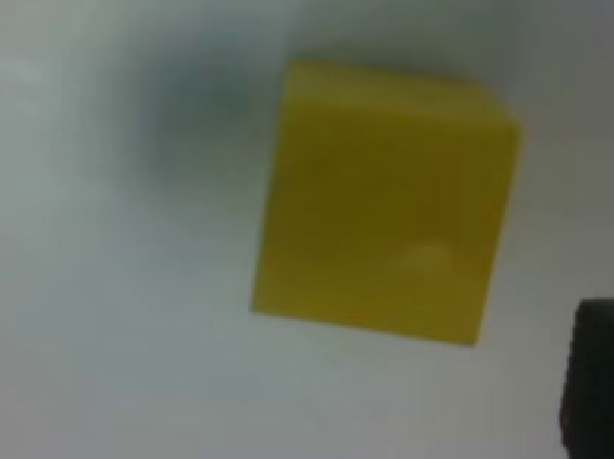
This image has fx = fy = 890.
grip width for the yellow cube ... 37 mm
